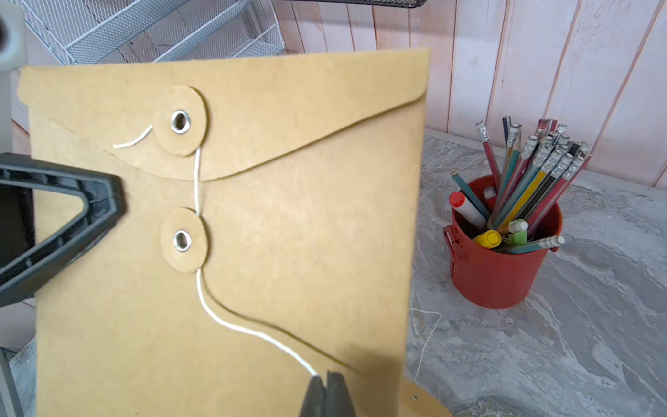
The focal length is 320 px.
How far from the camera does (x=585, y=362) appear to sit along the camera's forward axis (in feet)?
1.082

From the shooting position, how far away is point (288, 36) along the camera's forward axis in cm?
74.7

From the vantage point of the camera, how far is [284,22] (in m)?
0.727

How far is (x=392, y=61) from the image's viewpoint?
0.092 m

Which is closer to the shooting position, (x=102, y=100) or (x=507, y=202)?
(x=102, y=100)

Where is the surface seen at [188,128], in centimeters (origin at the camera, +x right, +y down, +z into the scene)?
(-5.3, -2.7, 11.6)

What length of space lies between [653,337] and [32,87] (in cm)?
52.0

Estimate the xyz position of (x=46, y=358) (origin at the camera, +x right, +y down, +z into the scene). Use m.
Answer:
(-0.138, 0.068, 0.151)

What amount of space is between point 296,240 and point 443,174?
1.486 feet

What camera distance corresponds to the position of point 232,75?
0.364 feet

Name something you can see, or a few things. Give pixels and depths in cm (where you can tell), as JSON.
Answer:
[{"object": "white string", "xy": [237, 328]}, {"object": "bag", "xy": [285, 226], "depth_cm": 11.0}]

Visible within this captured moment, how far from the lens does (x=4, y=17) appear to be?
14.7 cm

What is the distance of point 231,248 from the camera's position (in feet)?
0.387

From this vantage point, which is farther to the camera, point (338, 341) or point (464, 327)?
point (464, 327)

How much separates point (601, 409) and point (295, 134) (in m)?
0.389

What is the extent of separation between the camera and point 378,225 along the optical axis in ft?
0.326

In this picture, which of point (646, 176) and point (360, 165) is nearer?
point (360, 165)

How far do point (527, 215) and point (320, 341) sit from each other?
276mm
